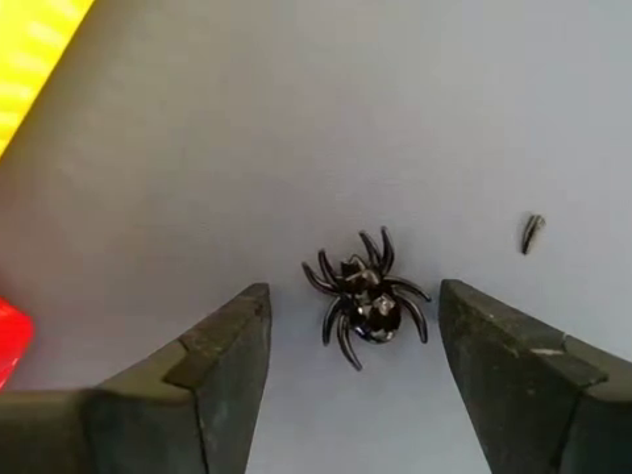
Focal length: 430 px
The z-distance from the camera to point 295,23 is 3.9 in.
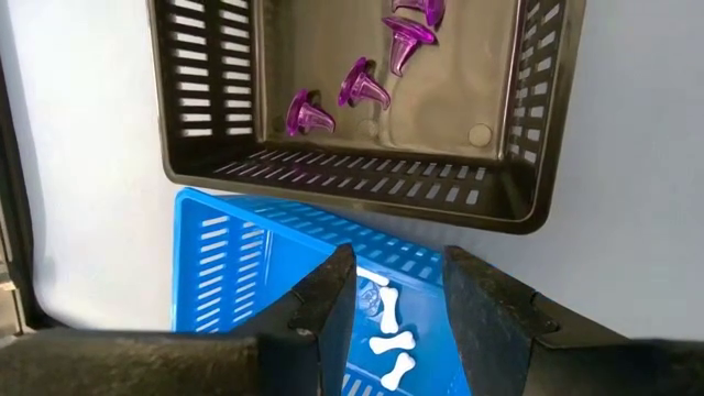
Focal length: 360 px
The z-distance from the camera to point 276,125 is 7.6 in.
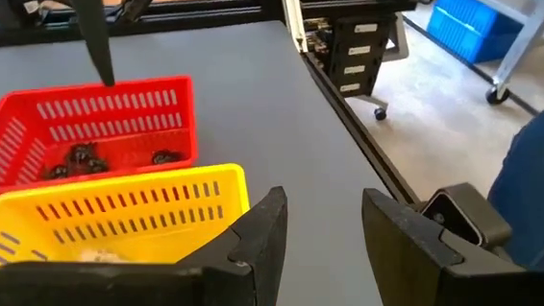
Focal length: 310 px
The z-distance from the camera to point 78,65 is 15.7 in.
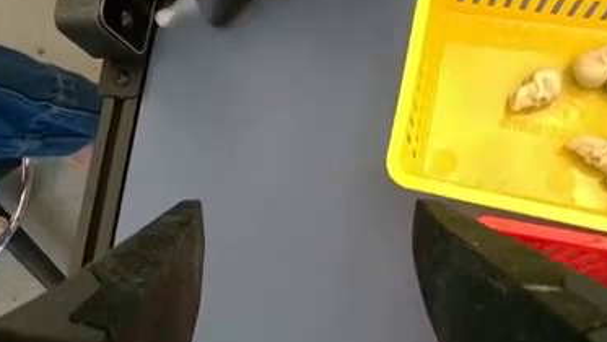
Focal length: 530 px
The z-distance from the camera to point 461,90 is 10.1 in.
